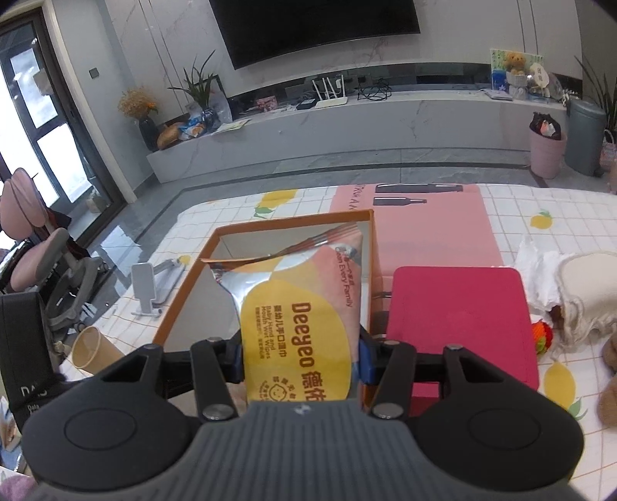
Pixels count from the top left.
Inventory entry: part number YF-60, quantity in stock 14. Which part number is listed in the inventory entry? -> The part number listed is YF-60.
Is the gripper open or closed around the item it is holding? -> Closed on the item
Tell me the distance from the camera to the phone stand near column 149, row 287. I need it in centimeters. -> 45 cm
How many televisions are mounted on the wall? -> One
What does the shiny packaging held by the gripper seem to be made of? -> It seems to be made of thin plastic film.
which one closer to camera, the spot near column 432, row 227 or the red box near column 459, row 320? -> the red box
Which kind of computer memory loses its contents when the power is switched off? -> RAM (volatile memory)
